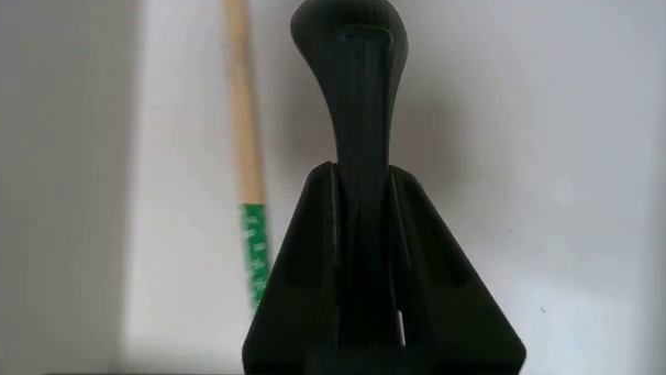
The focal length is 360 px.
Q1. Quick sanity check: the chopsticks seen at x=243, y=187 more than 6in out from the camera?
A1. Yes

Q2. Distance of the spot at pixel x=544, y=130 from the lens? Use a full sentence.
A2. From the lens, the spot at pixel x=544, y=130 is about 19.4cm away.

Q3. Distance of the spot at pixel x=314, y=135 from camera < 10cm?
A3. No

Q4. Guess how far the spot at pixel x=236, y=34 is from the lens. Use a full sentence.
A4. The depth of the spot at pixel x=236, y=34 is 22.6cm.

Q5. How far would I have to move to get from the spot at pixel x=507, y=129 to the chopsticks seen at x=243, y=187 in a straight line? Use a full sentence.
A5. As the crow flies, the spot at pixel x=507, y=129 to the chopsticks seen at x=243, y=187 is 16.1cm.

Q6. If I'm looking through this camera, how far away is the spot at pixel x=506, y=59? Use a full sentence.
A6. The range from the camera to the spot at pixel x=506, y=59 is 19.7cm.

